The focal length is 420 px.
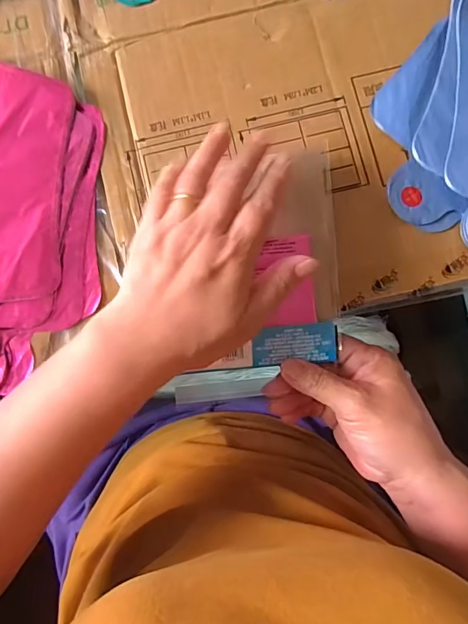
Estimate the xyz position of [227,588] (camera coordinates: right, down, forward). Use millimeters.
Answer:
(-4, 124, 190)

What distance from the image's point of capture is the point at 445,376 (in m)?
0.849

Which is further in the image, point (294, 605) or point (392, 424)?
point (392, 424)

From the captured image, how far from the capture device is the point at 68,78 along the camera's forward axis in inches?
12.68

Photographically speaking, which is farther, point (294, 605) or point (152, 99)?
point (152, 99)

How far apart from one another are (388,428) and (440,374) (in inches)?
26.06

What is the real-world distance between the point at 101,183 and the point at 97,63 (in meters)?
0.101

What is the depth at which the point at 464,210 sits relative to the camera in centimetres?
31.3

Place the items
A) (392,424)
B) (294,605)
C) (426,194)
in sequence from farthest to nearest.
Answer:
(426,194) > (392,424) > (294,605)

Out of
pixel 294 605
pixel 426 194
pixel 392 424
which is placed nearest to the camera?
pixel 294 605

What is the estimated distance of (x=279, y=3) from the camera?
0.332 meters

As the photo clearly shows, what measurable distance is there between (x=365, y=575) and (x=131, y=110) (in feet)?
1.092

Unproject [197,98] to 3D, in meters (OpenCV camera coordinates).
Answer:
(-0.029, -0.166, 0.319)

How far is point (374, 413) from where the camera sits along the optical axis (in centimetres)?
27.2

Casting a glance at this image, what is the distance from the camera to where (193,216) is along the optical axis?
237 mm

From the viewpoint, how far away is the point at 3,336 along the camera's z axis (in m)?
0.286

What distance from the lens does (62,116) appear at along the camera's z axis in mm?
301

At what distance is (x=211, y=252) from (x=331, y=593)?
17.0 centimetres

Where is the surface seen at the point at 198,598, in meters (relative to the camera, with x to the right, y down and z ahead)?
(-0.016, 0.125, 0.184)

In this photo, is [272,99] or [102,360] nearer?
[102,360]

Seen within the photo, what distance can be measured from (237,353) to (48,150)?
0.205 metres

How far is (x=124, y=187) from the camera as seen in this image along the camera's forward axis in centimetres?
31.0

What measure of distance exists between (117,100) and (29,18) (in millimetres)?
112
